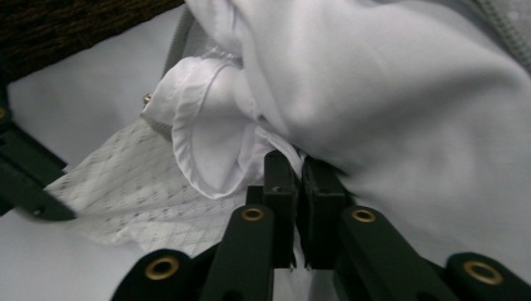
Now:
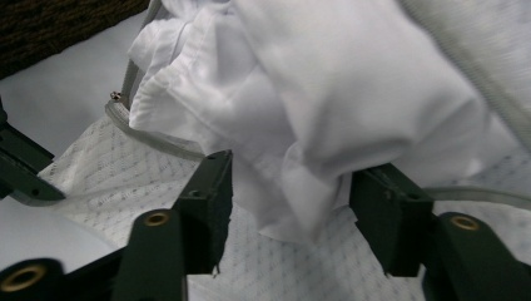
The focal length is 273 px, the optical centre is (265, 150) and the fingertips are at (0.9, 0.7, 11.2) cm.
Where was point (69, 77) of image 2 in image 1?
[97, 73]
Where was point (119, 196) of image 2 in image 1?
[146, 216]
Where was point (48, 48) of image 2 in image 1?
[78, 42]
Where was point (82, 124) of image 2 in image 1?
[105, 127]
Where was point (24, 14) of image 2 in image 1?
[55, 4]
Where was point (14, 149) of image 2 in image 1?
[19, 156]
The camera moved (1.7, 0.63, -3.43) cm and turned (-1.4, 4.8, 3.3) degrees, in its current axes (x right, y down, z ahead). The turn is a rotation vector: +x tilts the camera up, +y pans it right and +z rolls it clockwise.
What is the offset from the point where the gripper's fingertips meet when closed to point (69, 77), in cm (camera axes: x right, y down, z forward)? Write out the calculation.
Same point in image 1: (97, 73)
Lens distortion: small
Without the rotation = (97, 73) rotated by (1.4, -4.8, -3.3) degrees = (58, 72)
Disparity in x = 58 - 69 = -11 px
Pixels from centre = 58 - 265 = -207 px
Depth = (focal length · move right - pixels from centre · move ahead) / disparity = (273 · 1.7 - (-207) · (-3.43)) / (-11) = (464.1 - 710.01) / (-11) = -245.91 / (-11) = 22.4 cm
Right of the camera ≈ -16.2 cm
Down from the camera ≈ -6.1 cm
Offset = (right, down, depth) - fingertips = (-16.2, -6.1, 22.4) - (0.9, 0.7, 11.2) = (-17.1, -6.8, 11.2) cm
Would the fingertips close on that exact spot? no
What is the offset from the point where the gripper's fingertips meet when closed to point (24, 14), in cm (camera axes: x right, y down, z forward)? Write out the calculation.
Same point in image 1: (55, 4)
Lens distortion: small
Without the rotation = (55, 4) rotated by (1.4, -4.8, -3.3) degrees = (3, -2)
Disparity in x = 3 - 24 = -21 px
Pixels from centre = 3 - 265 = -262 px
Depth = (focal length · move right - pixels from centre · move ahead) / disparity = (273 · 1.7 - (-262) · (-3.43)) / (-21) = (464.1 - 898.66) / (-21) = -434.56 / (-21) = 20.7 cm
Right of the camera ≈ -18.4 cm
Down from the camera ≈ -10.4 cm
Offset = (right, down, depth) - fingertips = (-18.4, -10.4, 20.7) - (0.9, 0.7, 11.2) = (-19.3, -11.1, 9.5) cm
Would the fingertips close on that exact spot? no
